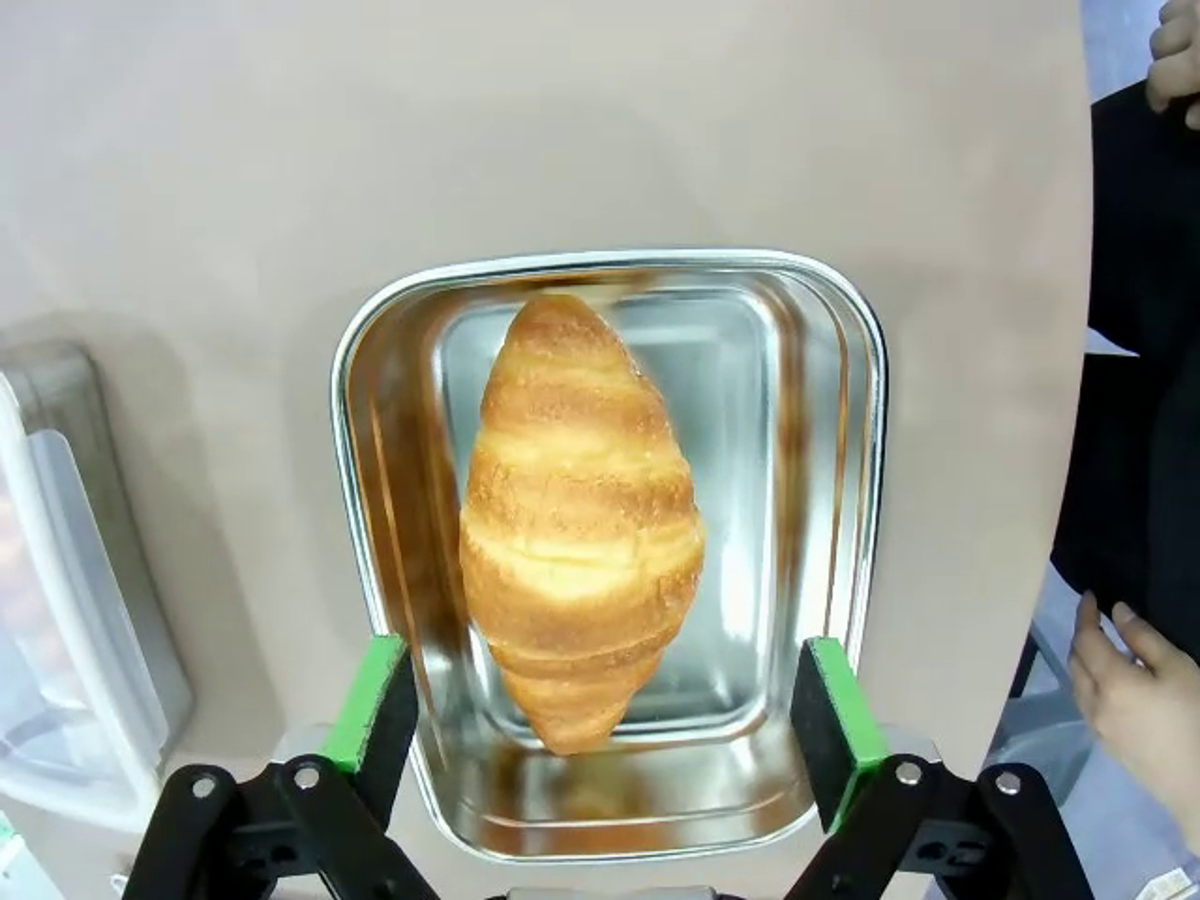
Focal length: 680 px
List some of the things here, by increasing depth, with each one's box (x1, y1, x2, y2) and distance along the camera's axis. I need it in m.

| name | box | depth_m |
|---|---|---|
| croissant | [459, 294, 705, 756] | 0.164 |
| clear plastic container | [0, 345, 191, 831] | 0.167 |
| silver metal tray | [332, 249, 885, 862] | 0.197 |

